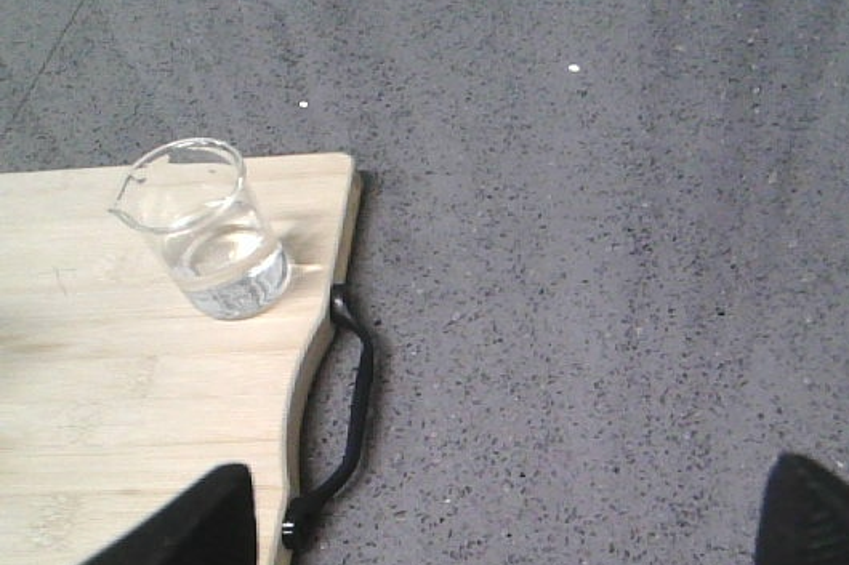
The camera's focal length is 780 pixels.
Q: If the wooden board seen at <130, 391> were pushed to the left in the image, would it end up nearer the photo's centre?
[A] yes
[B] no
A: B
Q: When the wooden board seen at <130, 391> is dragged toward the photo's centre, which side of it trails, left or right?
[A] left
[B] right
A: A
